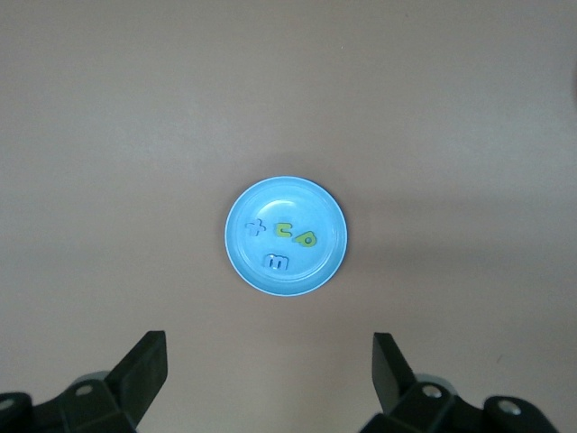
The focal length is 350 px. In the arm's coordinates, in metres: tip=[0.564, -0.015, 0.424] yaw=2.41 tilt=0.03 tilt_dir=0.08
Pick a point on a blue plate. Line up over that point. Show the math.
Blue plate: at (285, 230)
Going straight down, the gripper lands at: (291, 228)
Error right in the picture ≈ -0.011 m
Error up in the picture ≈ -0.003 m
Picture right, in the arm's axes = (cos(yaw), sin(yaw)) = (cos(2.41), sin(2.41)) = (-0.744, 0.668)
Picture up, in the arm's axes = (-sin(yaw), cos(yaw)) = (-0.668, -0.744)
Move = error right × picture right + error up × picture up = -0.011 × (-0.744, 0.668) + (-0.003) × (-0.668, -0.744) = (0.010, -0.005) m
Target = tip + move = (0.564, -0.015) + (0.010, -0.005) = (0.574, -0.020) m
Length of the move = √(0.010² + (-0.005)²) = 0.011 m
Lined up before the move (within 0.02 m)? 0.011 < 0.02, so yes
